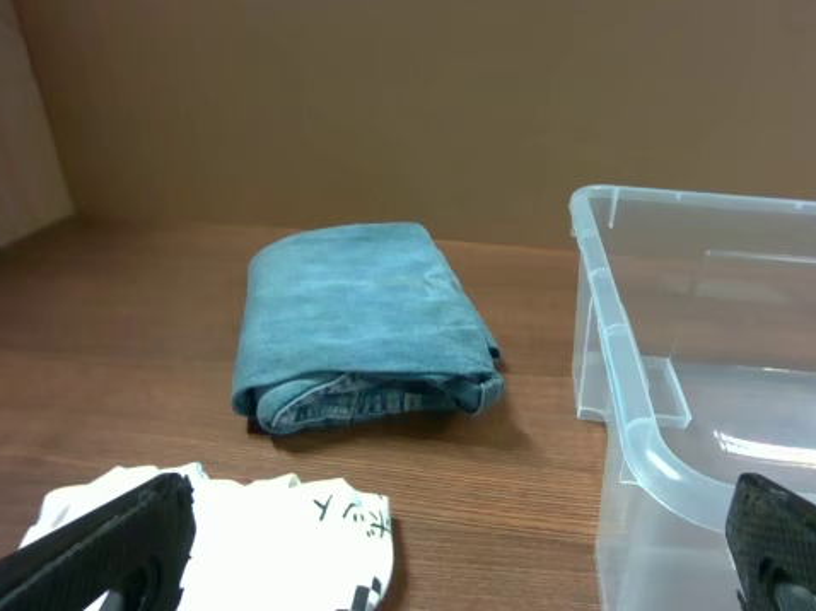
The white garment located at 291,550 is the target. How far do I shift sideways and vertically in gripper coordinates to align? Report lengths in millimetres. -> left: 76 and down: 131
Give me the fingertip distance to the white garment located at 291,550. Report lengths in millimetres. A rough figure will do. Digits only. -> 182
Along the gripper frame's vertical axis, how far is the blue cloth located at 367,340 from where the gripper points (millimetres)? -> down: 105
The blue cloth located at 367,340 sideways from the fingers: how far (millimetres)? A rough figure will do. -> left: 63
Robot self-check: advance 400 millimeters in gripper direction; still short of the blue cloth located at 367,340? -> No.
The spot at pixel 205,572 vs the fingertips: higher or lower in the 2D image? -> Lower.
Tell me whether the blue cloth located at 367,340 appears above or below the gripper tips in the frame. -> Above.
